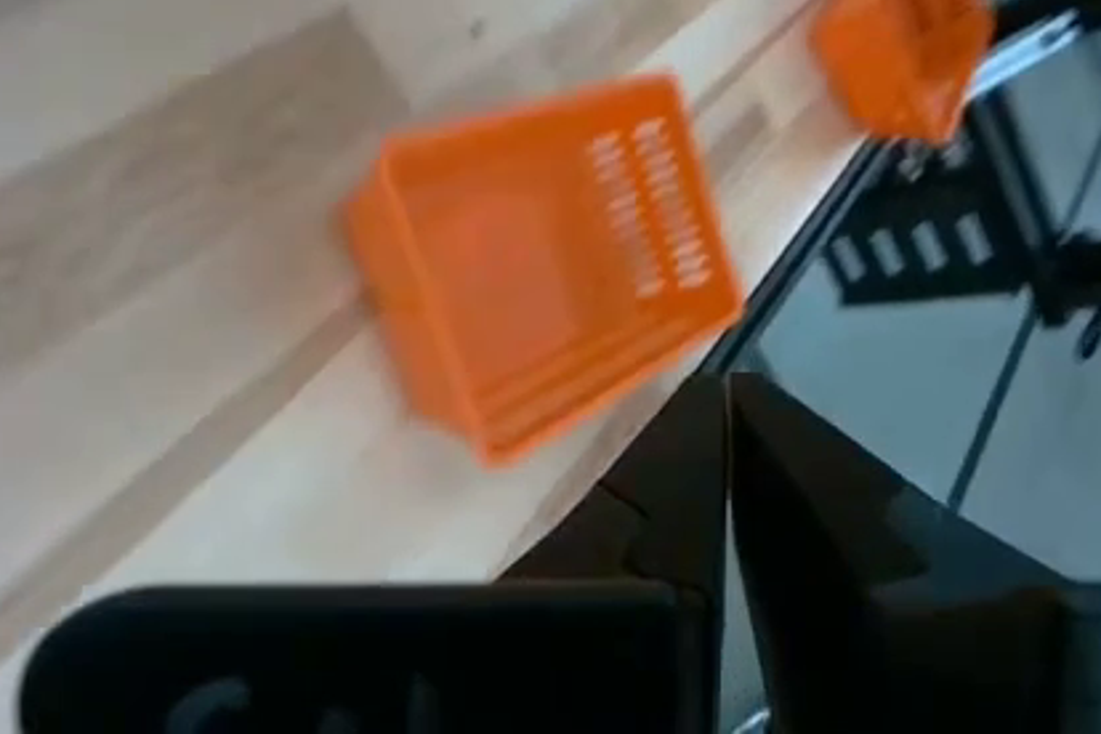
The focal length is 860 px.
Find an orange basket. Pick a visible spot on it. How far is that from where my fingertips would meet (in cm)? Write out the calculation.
Where the fingertips would meet: pixel (724, 414), depth ≈ 11.0 cm
Orange basket: pixel (533, 216), depth ≈ 38.5 cm
Forward = object depth - fingertip depth = 38.5 - 11.0 = 27.5 cm
Right of the fingertips ≈ -6.0 cm
Down from the fingertips ≈ -4.0 cm
Total distance = sqrt(forward^2 + right^2 + down^2) = sqrt(27.5^2 + (-6.0)^2 + (-4.0)^2) = 28.4 cm
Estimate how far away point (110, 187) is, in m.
0.265
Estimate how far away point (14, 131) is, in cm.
24.9
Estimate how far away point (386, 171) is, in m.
0.278
